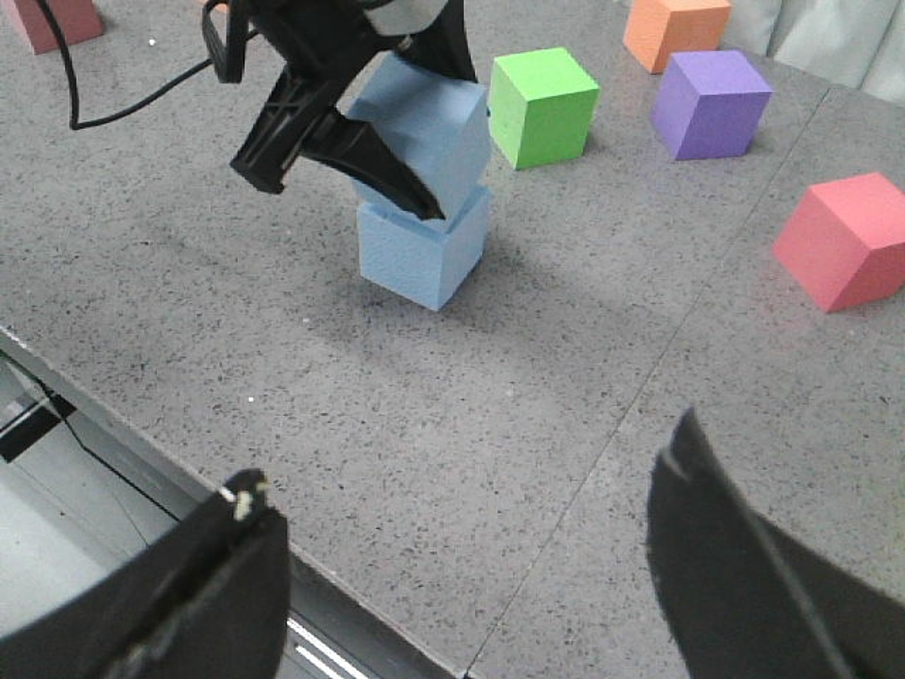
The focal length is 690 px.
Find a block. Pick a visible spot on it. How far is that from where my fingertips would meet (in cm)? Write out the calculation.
Where the fingertips would meet: at (466, 514), depth ≈ 11.7 cm
Block: at (840, 244), depth ≈ 44.5 cm
Forward = object depth - fingertip depth = 44.5 - 11.7 = 32.8 cm
Right of the fingertips ≈ 24.5 cm
Down from the fingertips ≈ -8.2 cm
Distance = √(forward² + right² + down²) = √(32.8² + 24.5² + (-8.2)²) = 41.8 cm
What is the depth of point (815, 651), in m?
0.065
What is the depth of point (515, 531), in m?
0.355
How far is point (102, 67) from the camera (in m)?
0.589
